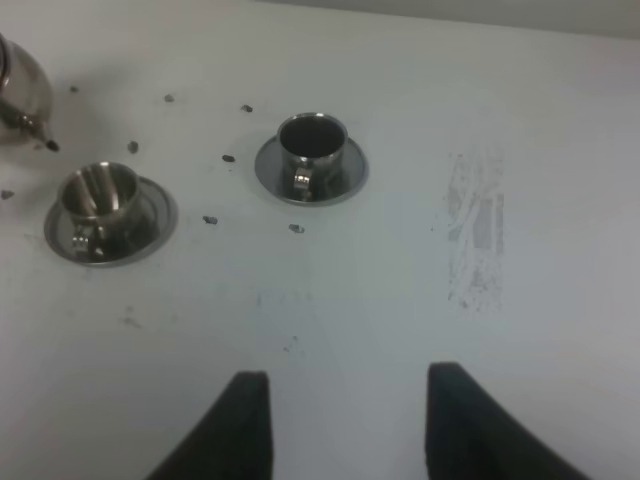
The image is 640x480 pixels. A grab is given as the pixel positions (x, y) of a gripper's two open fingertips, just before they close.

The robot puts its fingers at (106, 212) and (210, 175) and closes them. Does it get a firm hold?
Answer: No

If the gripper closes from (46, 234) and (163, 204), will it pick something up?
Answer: Yes

